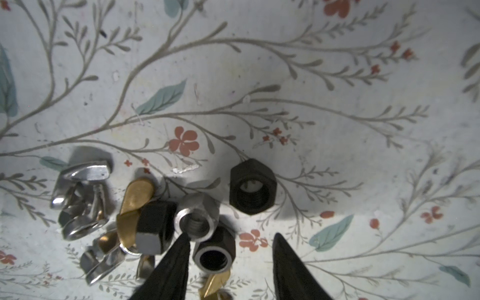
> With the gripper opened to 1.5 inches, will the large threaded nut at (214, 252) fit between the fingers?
yes
